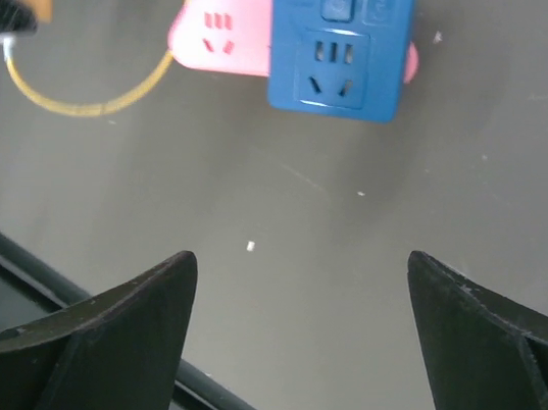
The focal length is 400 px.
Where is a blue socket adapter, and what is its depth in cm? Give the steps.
Position in the image: (340, 22)
Endpoints: (271, 39), (408, 48)
Apparent size = sqrt((408 - 271)**2 + (48 - 39)**2) = 137 px
Real size ~ 5.8 cm
Depth = focal length * real size / apparent size = 400 * 5.8 / 137 = 16.9 cm
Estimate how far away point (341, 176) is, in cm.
26.9
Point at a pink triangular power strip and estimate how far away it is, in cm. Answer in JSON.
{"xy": [220, 33], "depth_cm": 23.6}
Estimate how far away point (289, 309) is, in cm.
29.6
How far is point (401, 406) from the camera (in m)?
0.288
